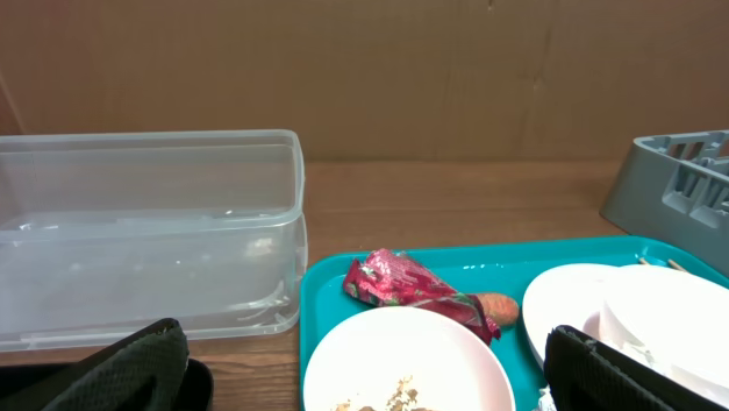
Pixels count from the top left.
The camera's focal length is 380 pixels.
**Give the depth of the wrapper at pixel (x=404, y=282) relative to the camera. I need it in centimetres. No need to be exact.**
About 32 centimetres.

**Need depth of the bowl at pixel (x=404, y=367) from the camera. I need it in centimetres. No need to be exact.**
About 26 centimetres.

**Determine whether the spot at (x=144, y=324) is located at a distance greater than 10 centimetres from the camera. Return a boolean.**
True

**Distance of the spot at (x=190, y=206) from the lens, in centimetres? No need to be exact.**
About 44 centimetres.

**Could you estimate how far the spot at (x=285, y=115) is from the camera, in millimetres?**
About 569 millimetres.

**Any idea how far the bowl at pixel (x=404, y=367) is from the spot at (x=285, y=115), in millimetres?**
About 421 millimetres.

